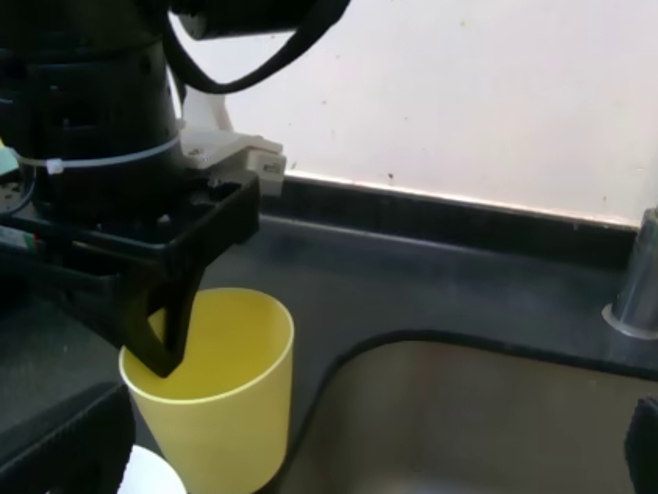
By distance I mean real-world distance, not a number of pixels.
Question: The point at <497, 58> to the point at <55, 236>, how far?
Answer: 0.368 metres

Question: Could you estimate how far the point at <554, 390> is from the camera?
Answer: 0.347 metres

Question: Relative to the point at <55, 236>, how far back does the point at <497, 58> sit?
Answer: 0.234 metres

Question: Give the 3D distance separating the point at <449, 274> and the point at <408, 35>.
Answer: 0.210 metres

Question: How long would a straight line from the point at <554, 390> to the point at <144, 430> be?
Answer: 0.265 metres

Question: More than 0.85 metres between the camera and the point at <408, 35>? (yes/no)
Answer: no

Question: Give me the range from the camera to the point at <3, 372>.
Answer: 0.337 metres

